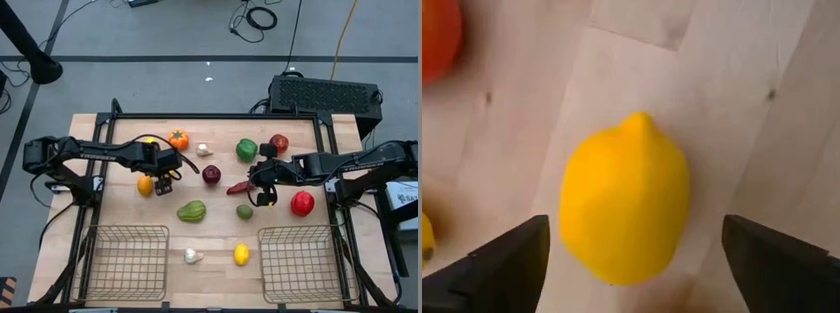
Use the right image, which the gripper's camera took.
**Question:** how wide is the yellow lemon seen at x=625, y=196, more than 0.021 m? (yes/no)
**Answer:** yes

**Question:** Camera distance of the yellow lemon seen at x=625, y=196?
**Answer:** 4.6 in.

